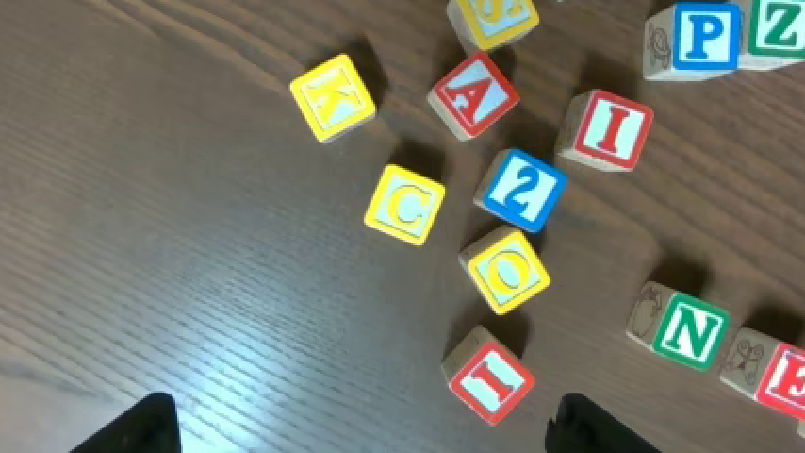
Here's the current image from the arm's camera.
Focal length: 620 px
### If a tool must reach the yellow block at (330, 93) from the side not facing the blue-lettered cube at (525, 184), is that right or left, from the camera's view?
Left.

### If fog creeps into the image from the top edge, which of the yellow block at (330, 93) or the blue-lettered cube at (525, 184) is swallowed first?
The yellow block.

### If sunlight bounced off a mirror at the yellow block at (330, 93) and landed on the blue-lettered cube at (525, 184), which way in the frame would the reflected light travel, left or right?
Right.

